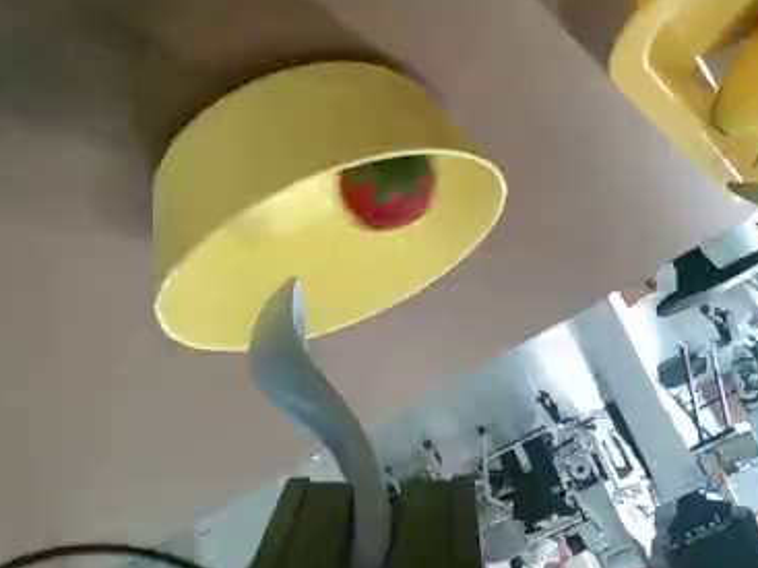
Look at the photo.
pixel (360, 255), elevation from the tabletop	0.029 m
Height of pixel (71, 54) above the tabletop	0.000 m
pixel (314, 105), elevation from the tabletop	0.023 m
